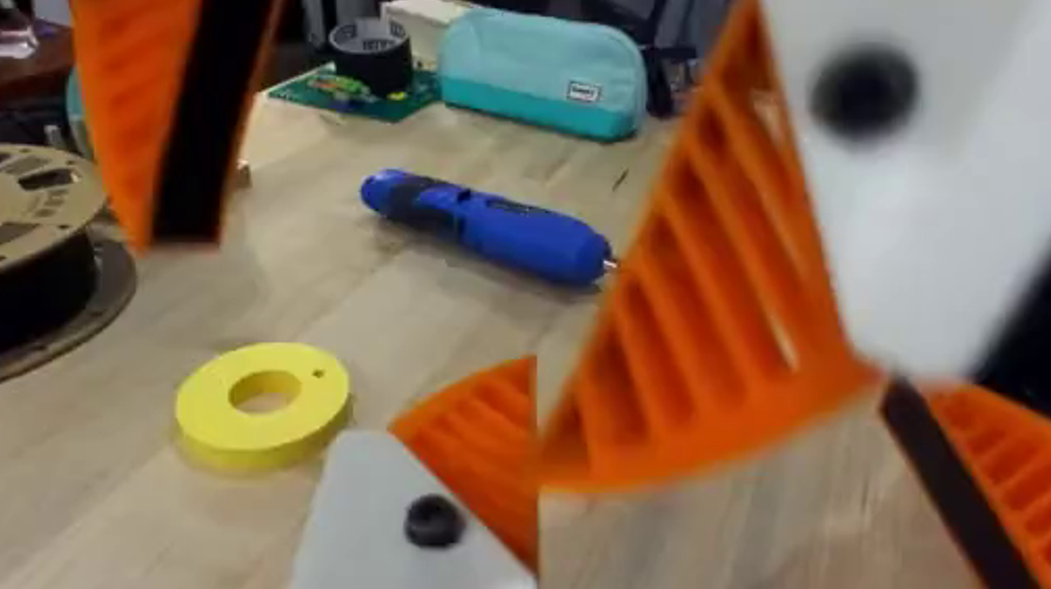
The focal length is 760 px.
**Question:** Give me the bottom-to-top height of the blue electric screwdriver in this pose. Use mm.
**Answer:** 43 mm

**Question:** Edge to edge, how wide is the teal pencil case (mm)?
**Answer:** 100 mm

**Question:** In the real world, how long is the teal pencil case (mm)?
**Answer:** 225 mm

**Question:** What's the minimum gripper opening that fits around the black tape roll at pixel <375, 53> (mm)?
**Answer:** 80 mm

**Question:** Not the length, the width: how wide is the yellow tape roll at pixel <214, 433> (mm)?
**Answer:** 86 mm

